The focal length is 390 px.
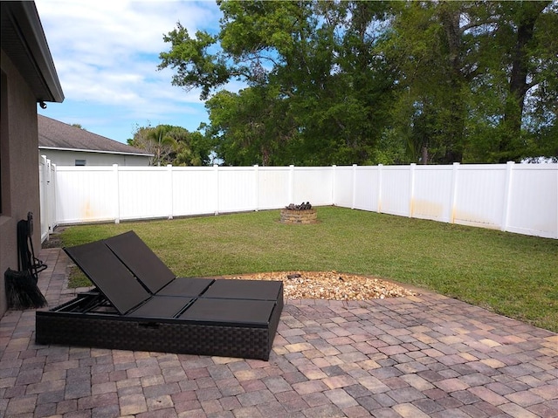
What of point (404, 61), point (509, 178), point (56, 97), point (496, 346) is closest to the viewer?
point (496, 346)

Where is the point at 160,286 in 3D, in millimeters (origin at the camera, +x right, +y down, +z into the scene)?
(-1216, 795, 3967)

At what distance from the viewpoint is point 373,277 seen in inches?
221

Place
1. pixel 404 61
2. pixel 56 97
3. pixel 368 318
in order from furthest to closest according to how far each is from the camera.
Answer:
pixel 404 61 → pixel 56 97 → pixel 368 318

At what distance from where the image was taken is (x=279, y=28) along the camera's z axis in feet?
58.9

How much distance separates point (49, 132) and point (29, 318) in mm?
17575

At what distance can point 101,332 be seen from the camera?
311 centimetres

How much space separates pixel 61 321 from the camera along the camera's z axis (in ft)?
10.3

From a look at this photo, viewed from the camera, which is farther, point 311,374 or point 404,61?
point 404,61

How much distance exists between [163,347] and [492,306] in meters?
3.55

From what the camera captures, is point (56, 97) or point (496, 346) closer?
point (496, 346)

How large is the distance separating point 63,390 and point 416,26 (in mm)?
19305

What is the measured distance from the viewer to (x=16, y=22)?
10.0ft

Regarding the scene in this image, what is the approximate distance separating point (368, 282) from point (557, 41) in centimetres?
1274

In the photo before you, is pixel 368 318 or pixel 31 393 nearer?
pixel 31 393

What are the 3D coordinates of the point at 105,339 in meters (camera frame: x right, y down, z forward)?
(-1.40, 1.05, 3.12)

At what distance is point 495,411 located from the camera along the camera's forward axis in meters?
2.37

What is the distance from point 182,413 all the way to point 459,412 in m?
1.67

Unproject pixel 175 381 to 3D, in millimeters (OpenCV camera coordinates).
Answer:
(-712, 1185, 2657)

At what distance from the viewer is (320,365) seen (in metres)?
2.94

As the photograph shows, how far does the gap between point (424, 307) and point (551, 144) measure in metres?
12.8

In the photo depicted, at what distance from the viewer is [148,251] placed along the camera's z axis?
4.26 metres

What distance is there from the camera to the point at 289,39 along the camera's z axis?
17.7 meters
